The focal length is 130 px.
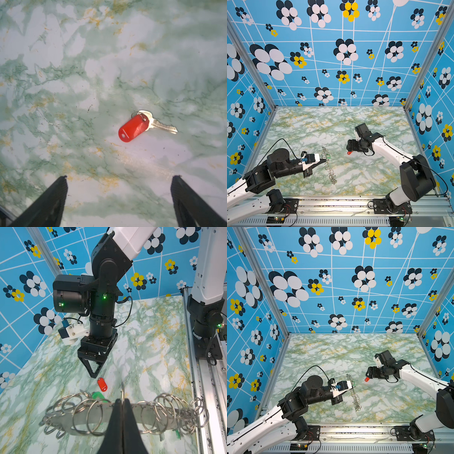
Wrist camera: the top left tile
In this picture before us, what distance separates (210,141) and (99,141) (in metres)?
0.14

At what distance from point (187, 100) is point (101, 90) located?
11.3 centimetres

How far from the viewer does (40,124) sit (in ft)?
0.82

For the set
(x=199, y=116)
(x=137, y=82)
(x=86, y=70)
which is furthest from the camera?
(x=86, y=70)

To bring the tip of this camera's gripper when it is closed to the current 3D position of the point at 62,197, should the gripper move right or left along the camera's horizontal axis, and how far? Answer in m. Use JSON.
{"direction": "left", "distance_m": 0.036}

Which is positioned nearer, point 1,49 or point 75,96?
point 75,96

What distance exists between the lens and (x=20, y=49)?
0.25 meters

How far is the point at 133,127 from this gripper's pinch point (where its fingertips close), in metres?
0.08

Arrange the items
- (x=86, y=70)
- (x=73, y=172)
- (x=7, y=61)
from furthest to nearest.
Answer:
1. (x=7, y=61)
2. (x=73, y=172)
3. (x=86, y=70)

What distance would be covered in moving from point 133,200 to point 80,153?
106 mm

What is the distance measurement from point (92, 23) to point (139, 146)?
17.7 cm

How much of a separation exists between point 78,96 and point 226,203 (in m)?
0.23

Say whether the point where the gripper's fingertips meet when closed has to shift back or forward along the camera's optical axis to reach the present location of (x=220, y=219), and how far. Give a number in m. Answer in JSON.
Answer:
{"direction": "back", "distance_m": 0.035}

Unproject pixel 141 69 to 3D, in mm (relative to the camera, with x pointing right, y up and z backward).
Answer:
(37, 52, -161)

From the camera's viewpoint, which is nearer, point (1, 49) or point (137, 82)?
point (137, 82)

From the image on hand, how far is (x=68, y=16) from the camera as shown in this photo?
0.645 feet

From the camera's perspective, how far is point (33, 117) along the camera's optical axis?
25.6cm

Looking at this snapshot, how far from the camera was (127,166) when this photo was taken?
7.26 inches

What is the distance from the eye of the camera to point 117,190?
0.646 ft

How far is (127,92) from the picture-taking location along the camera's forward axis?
172 millimetres

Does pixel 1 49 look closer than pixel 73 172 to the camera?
No

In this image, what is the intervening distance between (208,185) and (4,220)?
460mm

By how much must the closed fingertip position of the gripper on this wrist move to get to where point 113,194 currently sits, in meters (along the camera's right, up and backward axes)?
(-0.002, -0.069, -0.105)

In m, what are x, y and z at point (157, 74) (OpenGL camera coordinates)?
(0.054, 0.045, -0.154)

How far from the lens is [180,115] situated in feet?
0.49

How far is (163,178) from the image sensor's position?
166 millimetres

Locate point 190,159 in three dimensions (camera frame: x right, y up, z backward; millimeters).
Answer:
(92, -51, -151)
